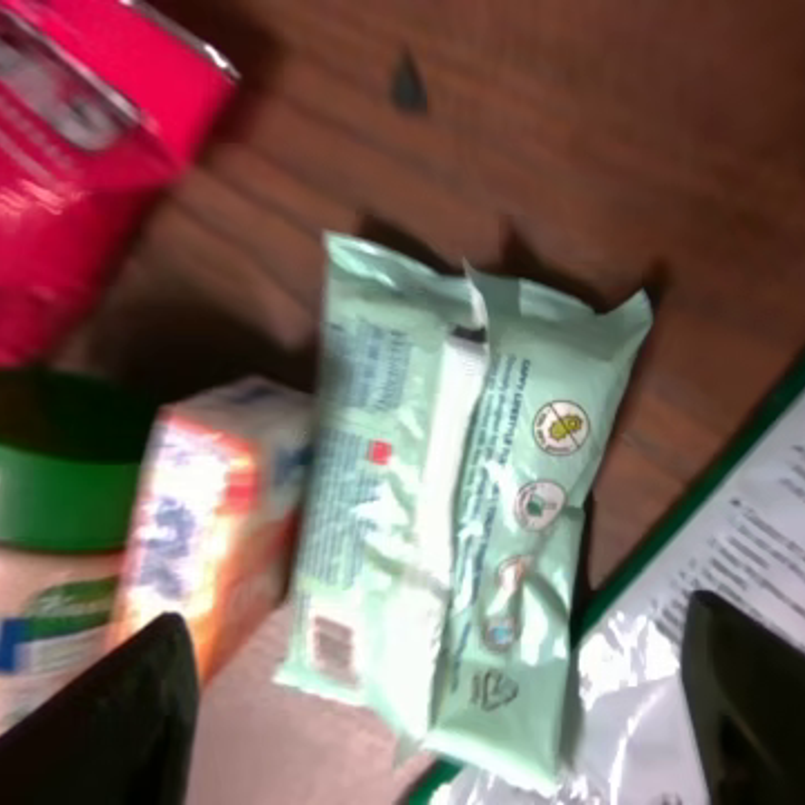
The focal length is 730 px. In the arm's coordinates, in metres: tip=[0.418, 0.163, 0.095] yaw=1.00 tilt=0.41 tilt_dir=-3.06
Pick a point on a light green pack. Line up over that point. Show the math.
Light green pack: pixel (461, 526)
Going straight down, the gripper lands at: (511, 509)
Error right in the picture ~ -0.012 m
Error up in the picture ~ -0.004 m
Picture right, in the arm's axes = (cos(yaw), sin(yaw)) = (cos(1.00), sin(1.00)) = (0.540, 0.841)
Picture up, in the arm's axes = (-sin(yaw), cos(yaw)) = (-0.841, 0.540)
Move = error right * picture right + error up * picture up = -0.012 * (0.540, 0.841) + (-0.004) * (-0.841, 0.540) = (-0.003, -0.012) m
New position = tip + move = (0.418, 0.163) + (-0.003, -0.012) = (0.415, 0.151) m
Length of the move = sqrt((-0.003)**2 + (-0.012)**2) = 0.012 m
Lined up before the move (within 0.02 m)? 0.012 < 0.02, so yes
